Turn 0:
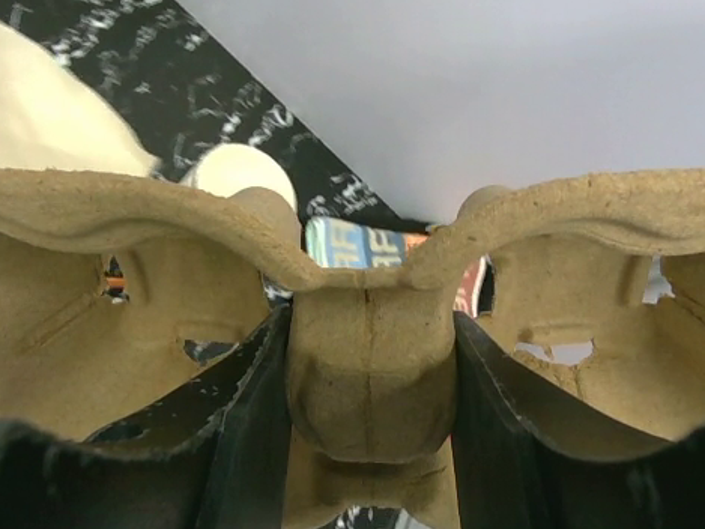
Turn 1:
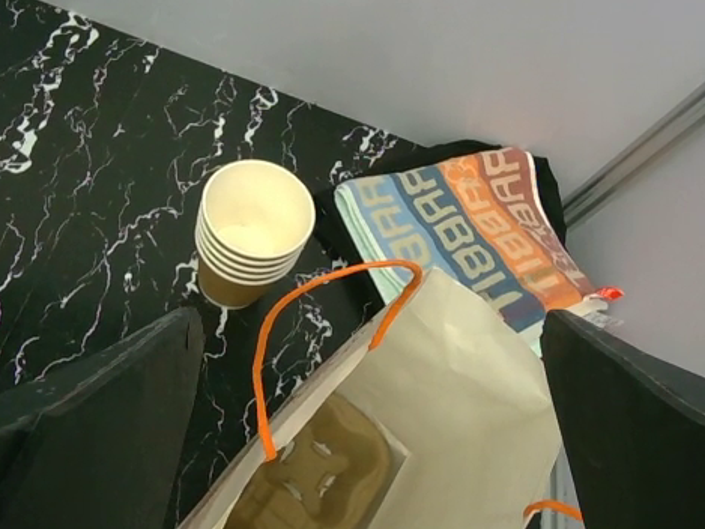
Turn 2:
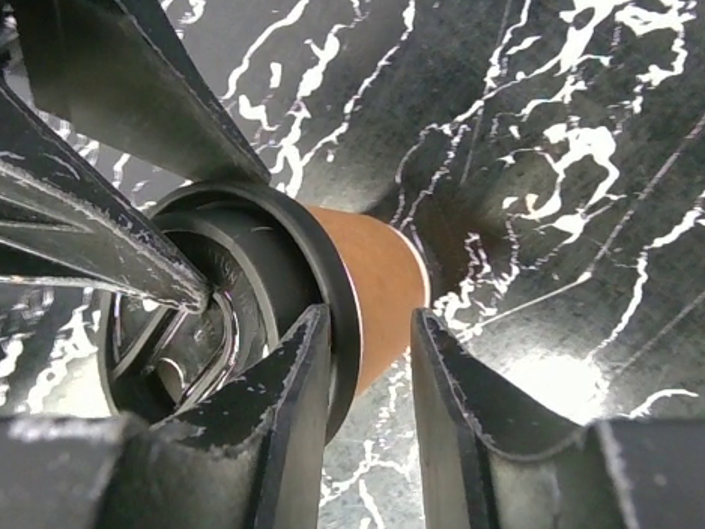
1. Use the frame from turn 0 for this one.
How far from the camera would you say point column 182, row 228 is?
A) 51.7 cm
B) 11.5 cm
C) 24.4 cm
B
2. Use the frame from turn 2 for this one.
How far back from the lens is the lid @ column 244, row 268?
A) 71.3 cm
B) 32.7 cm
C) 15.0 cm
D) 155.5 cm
C
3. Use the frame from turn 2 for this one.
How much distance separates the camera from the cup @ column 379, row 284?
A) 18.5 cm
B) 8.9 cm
A
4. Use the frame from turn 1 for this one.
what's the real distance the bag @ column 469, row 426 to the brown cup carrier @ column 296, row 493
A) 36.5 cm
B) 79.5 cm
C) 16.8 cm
C
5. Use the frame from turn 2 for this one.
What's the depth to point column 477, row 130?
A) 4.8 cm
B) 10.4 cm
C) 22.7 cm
C
